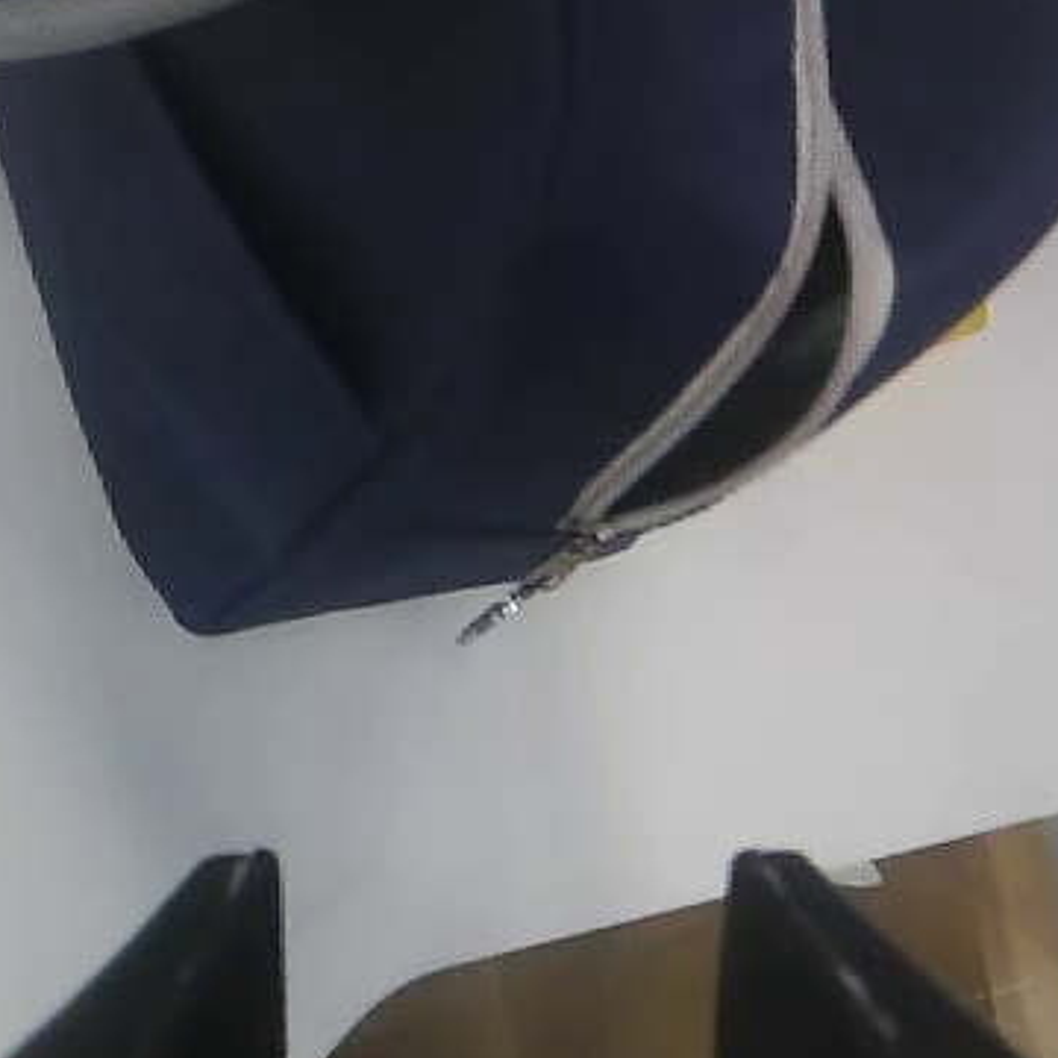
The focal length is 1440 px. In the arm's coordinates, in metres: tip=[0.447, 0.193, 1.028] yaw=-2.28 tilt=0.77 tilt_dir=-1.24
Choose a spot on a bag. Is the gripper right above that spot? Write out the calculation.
Bag: at (483, 239)
Where the gripper would land: (14, 972)
Gap right in the image ≈ 0.037 m
Gap up in the image ≈ 0.116 m
Image right, in the arm's axes = (cos(yaw), sin(yaw)) = (cos(-2.28), sin(-2.28)) = (-0.651, -0.759)
Image up, in the arm's axes = (-sin(yaw), cos(yaw)) = (0.759, -0.651)
Move = gap right × image right + gap up × image up = 0.037 × (-0.651, -0.759) + 0.116 × (0.759, -0.651) = (0.064, -0.104) m
New position = tip + move = (0.447, 0.193) + (0.064, -0.104) = (0.511, 0.089) m
Distance to move = √(0.064² + (-0.104)²) = 0.122 m
Lined up (within 0.02 m)? 0.122 ≥ 0.02, so no
